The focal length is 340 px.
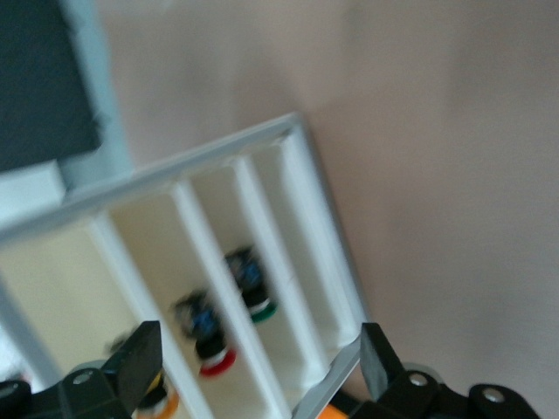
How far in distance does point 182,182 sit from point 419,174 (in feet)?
0.669

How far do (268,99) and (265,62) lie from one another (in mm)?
40

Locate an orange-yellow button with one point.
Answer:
(159,397)

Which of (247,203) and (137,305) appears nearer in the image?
(137,305)

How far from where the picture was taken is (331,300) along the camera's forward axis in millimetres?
409

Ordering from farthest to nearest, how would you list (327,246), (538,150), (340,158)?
(327,246) → (340,158) → (538,150)

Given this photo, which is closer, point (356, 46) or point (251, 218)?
point (356, 46)

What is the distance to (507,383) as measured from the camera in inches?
12.62

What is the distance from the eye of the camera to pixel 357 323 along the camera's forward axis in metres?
0.401

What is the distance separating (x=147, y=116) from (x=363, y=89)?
0.414 meters

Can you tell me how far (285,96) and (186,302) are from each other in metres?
0.238

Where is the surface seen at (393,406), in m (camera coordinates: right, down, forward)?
(0.030, 0.052, 0.090)

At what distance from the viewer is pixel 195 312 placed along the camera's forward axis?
326 mm

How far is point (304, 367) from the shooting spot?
1.233ft

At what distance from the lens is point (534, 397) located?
0.308 meters

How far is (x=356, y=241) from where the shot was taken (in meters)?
0.377

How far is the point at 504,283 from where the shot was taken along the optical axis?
0.940 ft

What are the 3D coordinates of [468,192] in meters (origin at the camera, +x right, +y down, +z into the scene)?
(0.154, -0.017, 0.278)

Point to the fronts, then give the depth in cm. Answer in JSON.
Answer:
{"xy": [262, 236], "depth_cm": 33.9}
